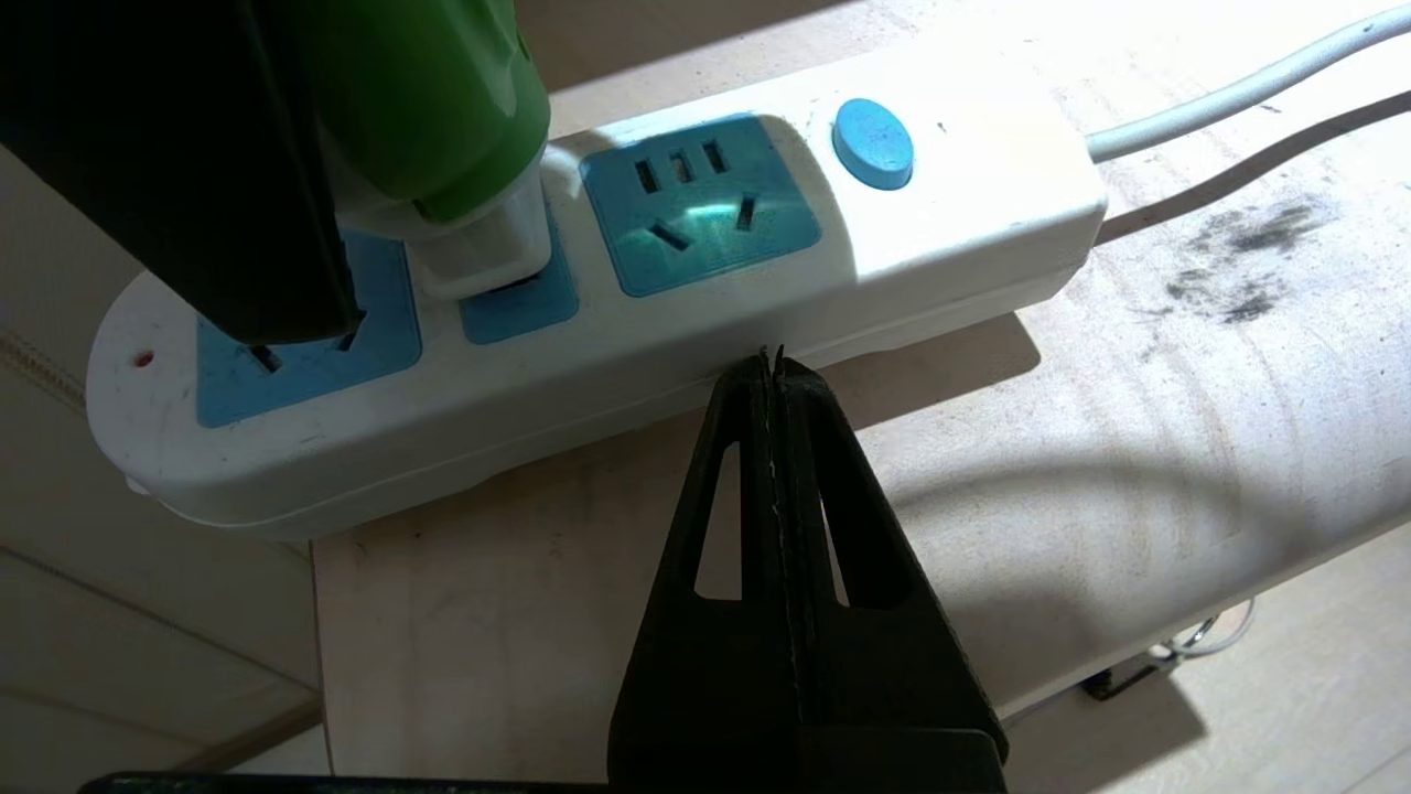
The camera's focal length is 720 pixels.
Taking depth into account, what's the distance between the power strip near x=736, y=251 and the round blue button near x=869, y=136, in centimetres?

3.9 centimetres.

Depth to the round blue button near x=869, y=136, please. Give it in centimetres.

14.7 centimetres.

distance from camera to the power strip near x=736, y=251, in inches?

5.5 inches.

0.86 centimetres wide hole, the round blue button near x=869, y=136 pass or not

No.

